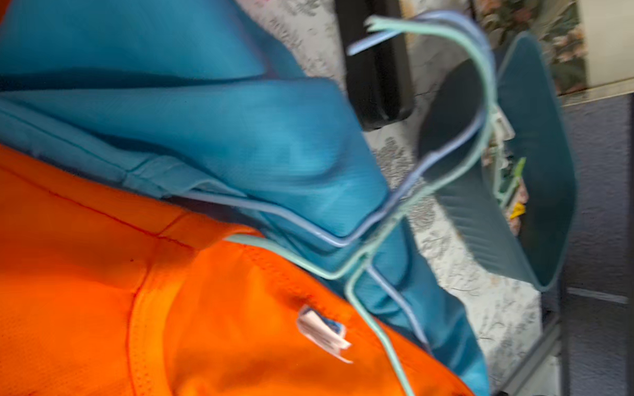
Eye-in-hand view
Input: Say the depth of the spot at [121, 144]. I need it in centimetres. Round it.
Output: 12 cm
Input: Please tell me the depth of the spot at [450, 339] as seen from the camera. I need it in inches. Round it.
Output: 8 in
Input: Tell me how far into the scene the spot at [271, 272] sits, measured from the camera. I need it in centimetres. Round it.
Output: 16 cm
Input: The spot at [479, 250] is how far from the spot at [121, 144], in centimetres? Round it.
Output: 39 cm
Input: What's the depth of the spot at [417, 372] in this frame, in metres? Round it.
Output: 0.18 m
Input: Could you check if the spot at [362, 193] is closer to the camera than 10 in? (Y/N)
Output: Y
